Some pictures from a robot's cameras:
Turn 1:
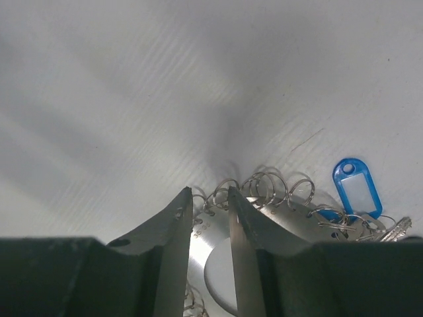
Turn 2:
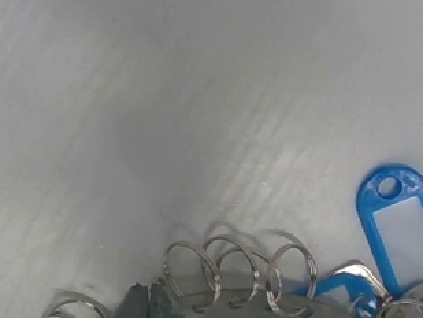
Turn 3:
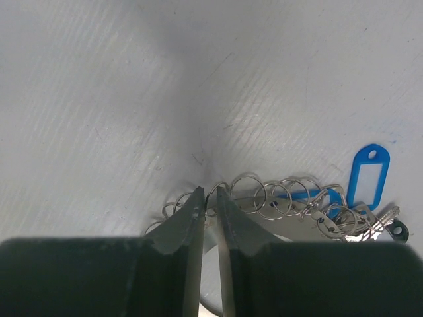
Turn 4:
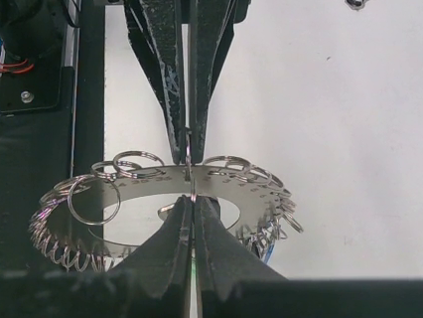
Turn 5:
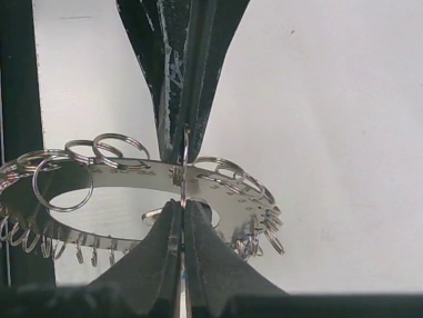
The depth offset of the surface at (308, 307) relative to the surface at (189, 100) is -11.4 cm.
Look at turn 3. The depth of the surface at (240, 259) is 4.4 cm.
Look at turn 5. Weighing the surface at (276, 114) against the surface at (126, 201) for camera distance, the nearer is the surface at (126, 201).
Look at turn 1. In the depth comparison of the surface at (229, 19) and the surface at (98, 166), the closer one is the surface at (229, 19).
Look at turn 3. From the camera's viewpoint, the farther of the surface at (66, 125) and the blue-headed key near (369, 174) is the blue-headed key near (369, 174).
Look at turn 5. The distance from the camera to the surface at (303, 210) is 38.8 cm.
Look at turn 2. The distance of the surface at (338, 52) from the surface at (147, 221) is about 7.6 cm.
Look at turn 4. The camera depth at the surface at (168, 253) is 9.1 cm.
